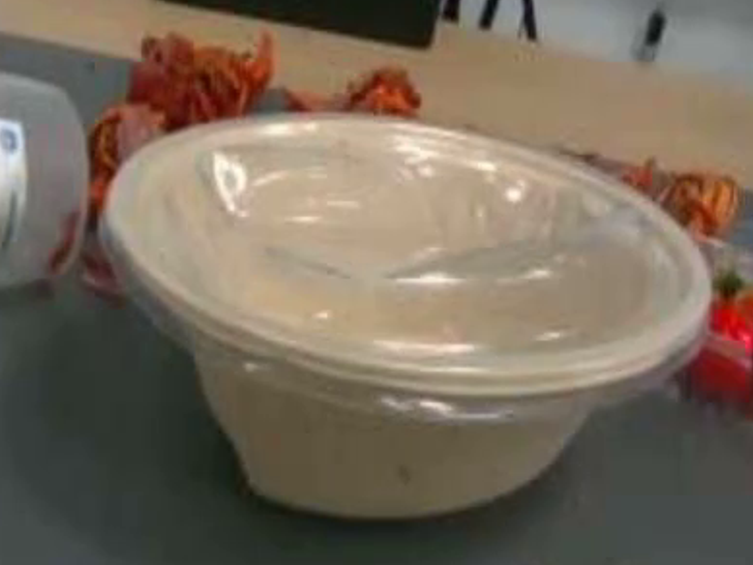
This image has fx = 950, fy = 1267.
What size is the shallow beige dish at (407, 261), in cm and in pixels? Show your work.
Physical span ≈ 13.3 cm
Edges: (407, 122), (407, 515)
Span in pixels = 515 - 122 = 393 px
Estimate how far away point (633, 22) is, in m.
2.958
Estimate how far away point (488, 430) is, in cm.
27.5
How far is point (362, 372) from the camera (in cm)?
23.9
